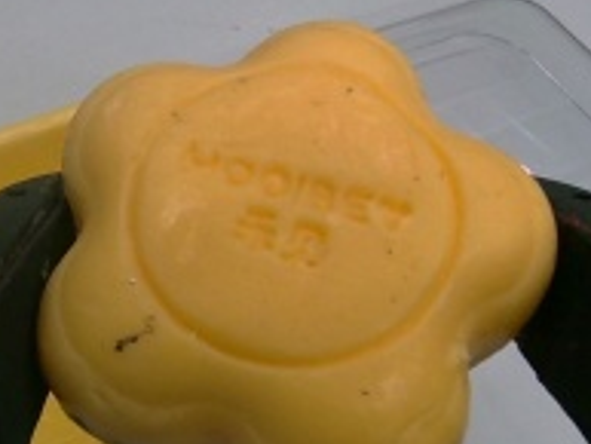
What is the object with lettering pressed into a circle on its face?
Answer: It looks like a bar of soap.
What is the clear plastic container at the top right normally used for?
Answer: It is normally used for holding or storing things.
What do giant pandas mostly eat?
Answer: Giant pandas mostly eat bamboo.
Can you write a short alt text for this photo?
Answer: A yellow flower-shaped bar of soap is held between two dark gripper fingers.
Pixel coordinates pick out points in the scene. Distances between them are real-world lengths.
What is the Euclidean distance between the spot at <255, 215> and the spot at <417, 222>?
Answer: 1.9 centimeters
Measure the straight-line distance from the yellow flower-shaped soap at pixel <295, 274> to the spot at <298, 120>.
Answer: 1.9 centimeters
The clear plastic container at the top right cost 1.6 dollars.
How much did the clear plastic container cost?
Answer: 1.6 dollars
